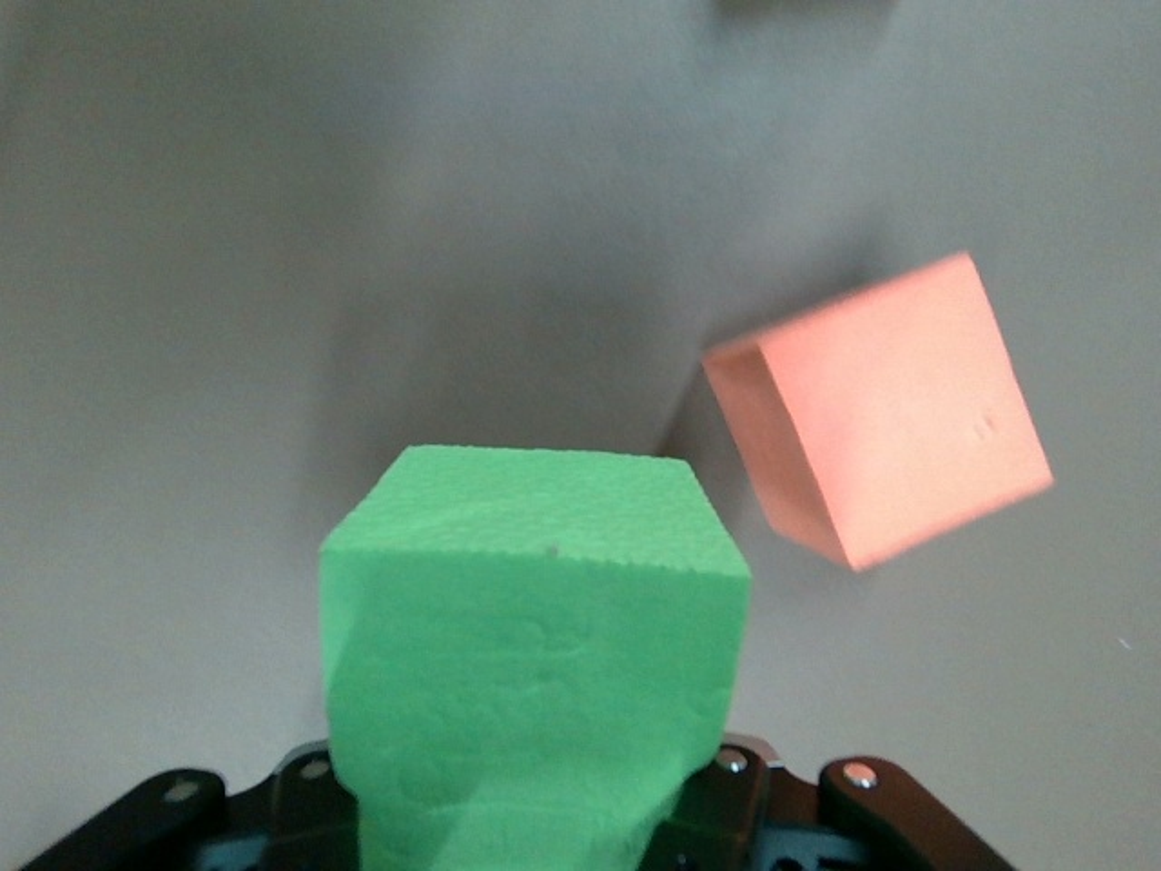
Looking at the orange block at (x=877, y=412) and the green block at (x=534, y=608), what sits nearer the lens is the green block.
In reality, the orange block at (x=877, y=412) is 3 inches wide.
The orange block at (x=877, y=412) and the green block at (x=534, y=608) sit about 5 inches from each other.
